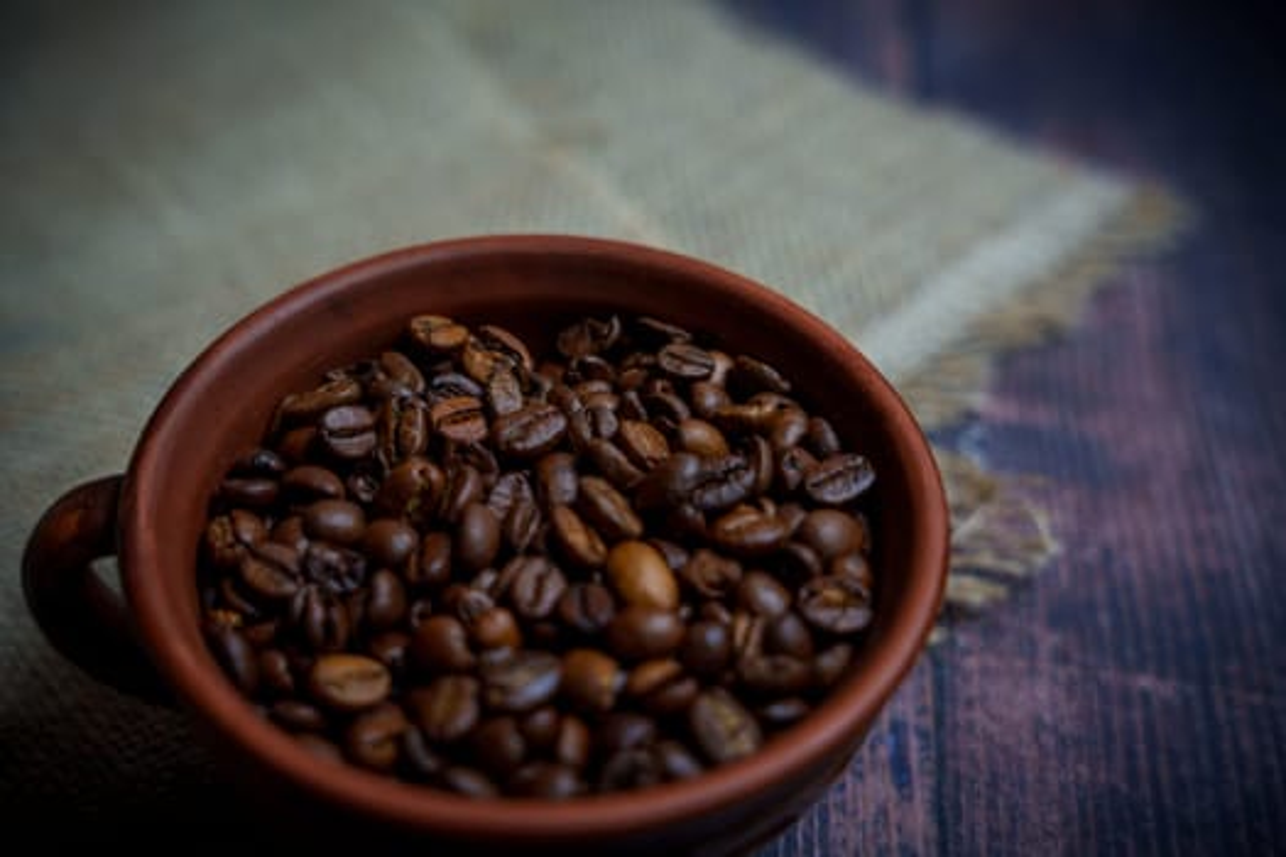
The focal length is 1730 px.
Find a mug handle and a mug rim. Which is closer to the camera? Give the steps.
Mug handle: at (84, 591), depth: about 25.8 cm
Mug rim: at (532, 814), depth: about 22.4 cm
Comparison: 22.4 < 25.8
Closer: mug rim
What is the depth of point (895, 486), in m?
0.270
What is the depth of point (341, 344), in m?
0.293
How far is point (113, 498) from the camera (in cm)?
25.7
